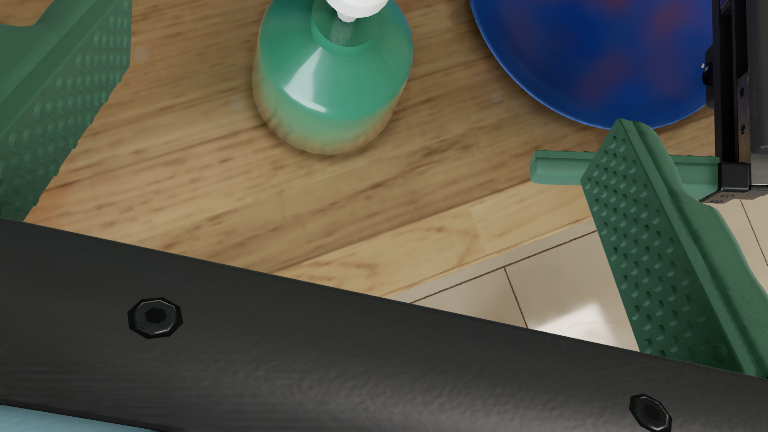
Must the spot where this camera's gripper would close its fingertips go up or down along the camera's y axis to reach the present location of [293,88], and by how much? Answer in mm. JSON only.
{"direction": "up", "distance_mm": 34}

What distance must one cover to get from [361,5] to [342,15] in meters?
0.036

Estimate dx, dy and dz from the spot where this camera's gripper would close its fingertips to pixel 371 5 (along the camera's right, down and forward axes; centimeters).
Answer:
(-0.4, -5.6, 11.0)

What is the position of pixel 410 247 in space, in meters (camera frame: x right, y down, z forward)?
(0.016, 0.019, 0.389)

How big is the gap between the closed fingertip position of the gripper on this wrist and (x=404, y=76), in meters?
0.189

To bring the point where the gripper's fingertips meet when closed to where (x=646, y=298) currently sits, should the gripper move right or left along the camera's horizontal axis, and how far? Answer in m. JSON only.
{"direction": "right", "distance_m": 0.051}

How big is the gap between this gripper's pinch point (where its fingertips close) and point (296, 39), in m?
0.176

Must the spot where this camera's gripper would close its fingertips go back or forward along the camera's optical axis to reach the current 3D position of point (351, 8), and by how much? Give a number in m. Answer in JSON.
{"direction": "forward", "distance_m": 0.112}

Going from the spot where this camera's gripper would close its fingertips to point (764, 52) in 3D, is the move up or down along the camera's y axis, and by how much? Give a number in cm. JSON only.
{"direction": "up", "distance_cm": 3.7}

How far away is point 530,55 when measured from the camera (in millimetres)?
413

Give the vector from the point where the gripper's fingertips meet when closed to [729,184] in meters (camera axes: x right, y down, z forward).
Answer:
(0.140, 0.016, 0.111)

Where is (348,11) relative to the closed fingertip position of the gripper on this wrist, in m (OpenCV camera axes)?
(-0.013, -0.055, 0.115)

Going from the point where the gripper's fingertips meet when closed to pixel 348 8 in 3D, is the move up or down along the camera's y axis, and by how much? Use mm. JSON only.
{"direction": "up", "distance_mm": 55}

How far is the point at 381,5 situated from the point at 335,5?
19 millimetres

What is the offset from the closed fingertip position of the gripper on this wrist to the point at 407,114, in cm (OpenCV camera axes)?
(1.6, -3.4, 25.1)

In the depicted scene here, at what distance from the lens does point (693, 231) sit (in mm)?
122

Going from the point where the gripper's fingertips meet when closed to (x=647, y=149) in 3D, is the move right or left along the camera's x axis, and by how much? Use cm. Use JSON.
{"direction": "right", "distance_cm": 5.9}

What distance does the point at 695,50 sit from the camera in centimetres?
43.7

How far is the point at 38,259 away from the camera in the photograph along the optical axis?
6.0 centimetres

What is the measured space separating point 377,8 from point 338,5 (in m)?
0.016
